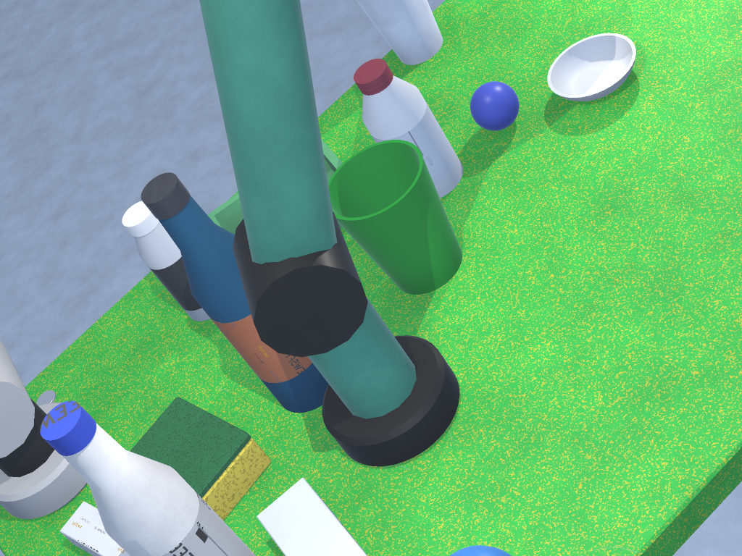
| farther item, the cup @ column 402, row 227 vs the coin @ column 46, row 397 | coin |
| greater camera distance (the spot at column 382, row 459, the ball @ column 494, row 106) | ball @ column 494, row 106 |
| the sponge @ column 205, row 454 camera depth (m) | 1.106 |
| foreground pick, the spot at column 267, row 245 vs the spot at column 67, row 550 | spot at column 267, row 245 |
| Distance (the coin @ column 46, row 397, the sponge @ column 205, row 454) (m) | 0.263 |
| the spot at column 282, row 399 distance from viewpoint (m) | 1.141 |
